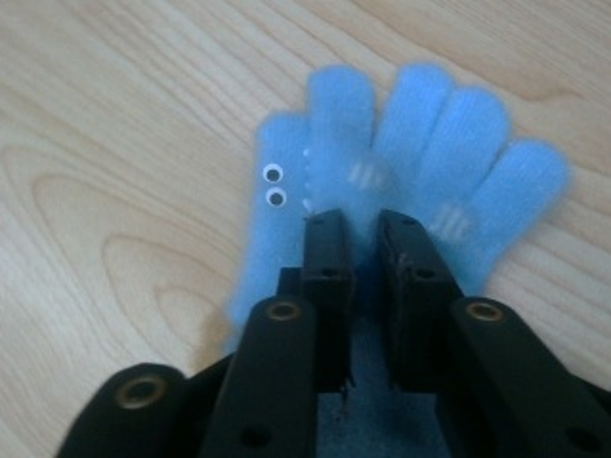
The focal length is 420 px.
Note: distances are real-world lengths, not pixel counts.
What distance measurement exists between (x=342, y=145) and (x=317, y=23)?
57mm

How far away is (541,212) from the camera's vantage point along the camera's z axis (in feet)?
0.385

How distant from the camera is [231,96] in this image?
0.432ft

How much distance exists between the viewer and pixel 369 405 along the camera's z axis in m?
0.088

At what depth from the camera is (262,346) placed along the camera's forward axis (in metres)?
0.063

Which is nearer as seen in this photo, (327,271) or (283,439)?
(283,439)

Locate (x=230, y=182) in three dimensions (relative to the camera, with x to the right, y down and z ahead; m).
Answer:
(-0.022, -0.014, 0.123)

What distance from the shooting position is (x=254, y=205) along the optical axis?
108 millimetres

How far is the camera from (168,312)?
0.112 metres

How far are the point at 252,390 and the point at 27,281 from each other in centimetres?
9.2

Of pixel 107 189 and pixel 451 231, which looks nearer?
pixel 451 231

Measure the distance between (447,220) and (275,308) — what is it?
51mm

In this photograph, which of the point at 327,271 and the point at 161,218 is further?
the point at 161,218

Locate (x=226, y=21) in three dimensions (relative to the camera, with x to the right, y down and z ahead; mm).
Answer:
(-27, -70, 141)

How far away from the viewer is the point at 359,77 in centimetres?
12.5

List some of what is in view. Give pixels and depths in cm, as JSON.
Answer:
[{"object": "glove", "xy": [449, 124], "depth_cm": 10.6}]

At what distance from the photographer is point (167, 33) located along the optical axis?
0.140 m

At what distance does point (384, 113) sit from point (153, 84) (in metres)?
0.074
